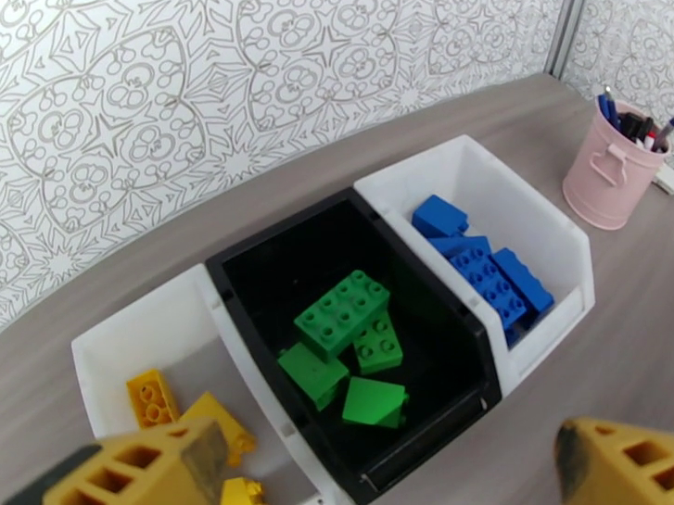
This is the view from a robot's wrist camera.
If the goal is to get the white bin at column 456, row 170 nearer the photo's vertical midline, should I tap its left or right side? Right.
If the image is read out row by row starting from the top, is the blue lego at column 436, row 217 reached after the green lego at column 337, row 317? No.
